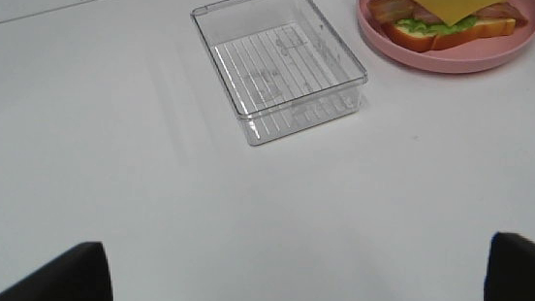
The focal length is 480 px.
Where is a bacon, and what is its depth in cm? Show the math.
Pixel: (387, 10)
Endpoints: (370, 11), (414, 5)
Size in pixels = √((414 − 370)² + (11 − 5)²) = 44 px
Physical size ≈ 5.0 cm
Distance from the camera = focal length × physical size ÷ size in pixels = 480 × 5.0 ÷ 44 = 54.5 cm
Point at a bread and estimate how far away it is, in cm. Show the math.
Pixel: (419, 42)
Endpoints: (390, 38), (512, 32)
Size in pixels = √((512 − 390)² + (38 − 32)²) = 122 px
Physical size ≈ 13.9 cm
Distance from the camera = focal length × physical size ÷ size in pixels = 480 × 13.9 ÷ 122 = 54.7 cm
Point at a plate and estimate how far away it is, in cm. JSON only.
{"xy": [486, 53], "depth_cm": 53.7}
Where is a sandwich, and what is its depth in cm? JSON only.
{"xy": [427, 13], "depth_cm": 54.4}
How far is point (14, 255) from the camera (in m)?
0.407
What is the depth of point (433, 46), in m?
0.538
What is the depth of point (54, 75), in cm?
55.9
